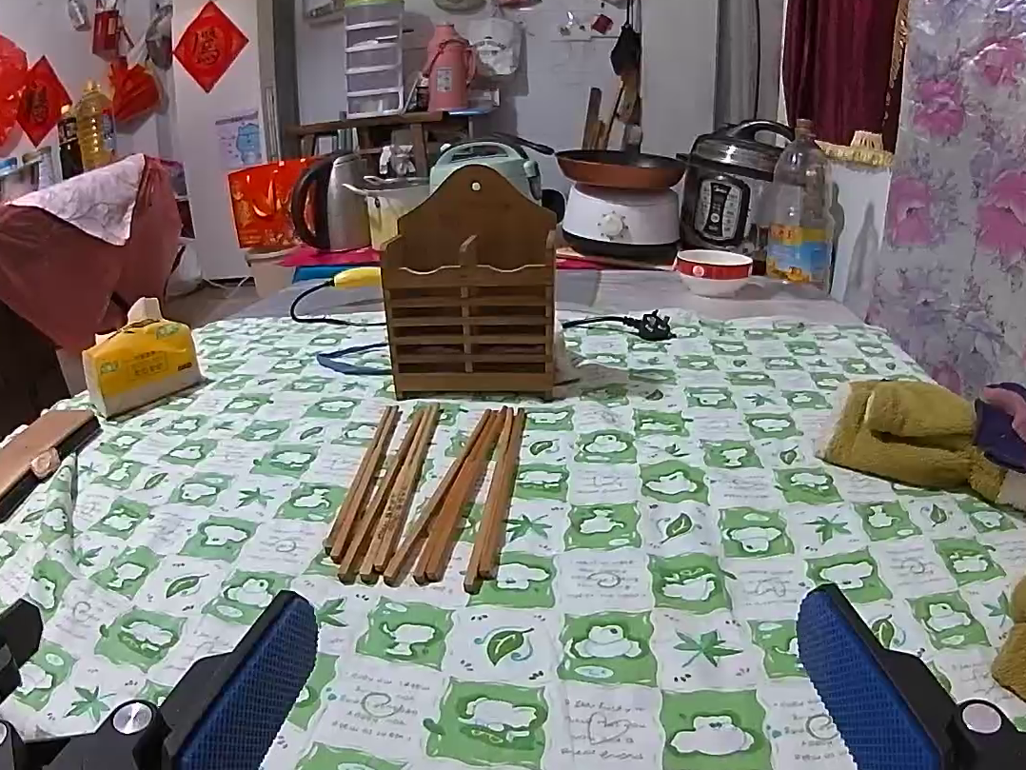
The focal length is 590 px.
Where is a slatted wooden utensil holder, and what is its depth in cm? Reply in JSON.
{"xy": [470, 266], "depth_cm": 45.9}
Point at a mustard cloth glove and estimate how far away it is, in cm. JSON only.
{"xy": [893, 430], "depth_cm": 37.5}
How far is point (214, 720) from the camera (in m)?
0.068
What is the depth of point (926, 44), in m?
0.530
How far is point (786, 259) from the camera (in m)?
0.859
